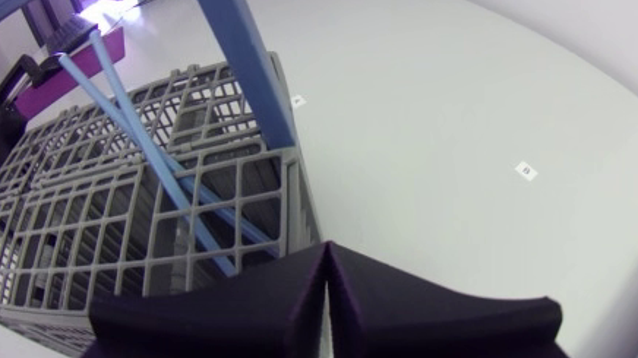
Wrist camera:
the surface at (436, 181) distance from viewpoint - 253 mm
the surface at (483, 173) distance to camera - 250 mm
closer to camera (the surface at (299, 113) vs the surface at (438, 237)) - the surface at (438, 237)
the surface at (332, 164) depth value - 281 mm
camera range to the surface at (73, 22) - 801 mm
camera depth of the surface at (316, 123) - 316 mm
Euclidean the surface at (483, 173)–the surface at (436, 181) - 42 mm
